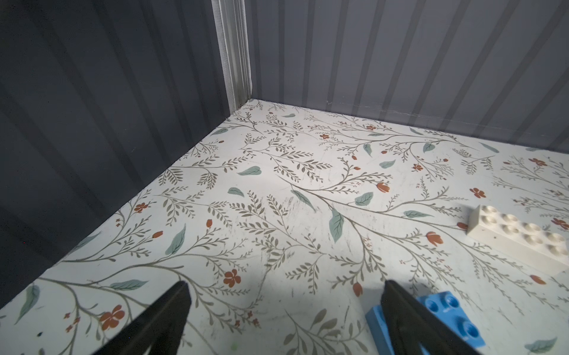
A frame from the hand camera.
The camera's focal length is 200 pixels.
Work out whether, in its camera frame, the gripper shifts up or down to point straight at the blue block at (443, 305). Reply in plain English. Down, in the camera frame.
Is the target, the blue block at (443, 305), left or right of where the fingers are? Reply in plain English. I'm going with right.
